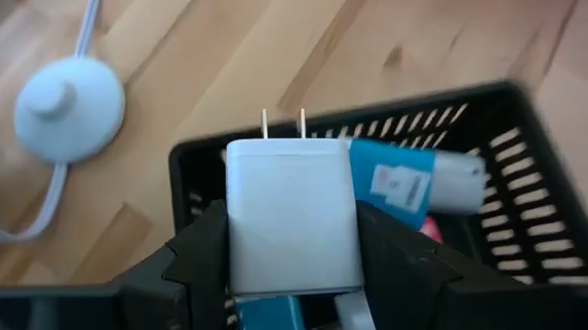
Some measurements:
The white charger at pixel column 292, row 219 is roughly 3.6 cm across.
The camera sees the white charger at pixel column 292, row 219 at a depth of 9.1 cm.
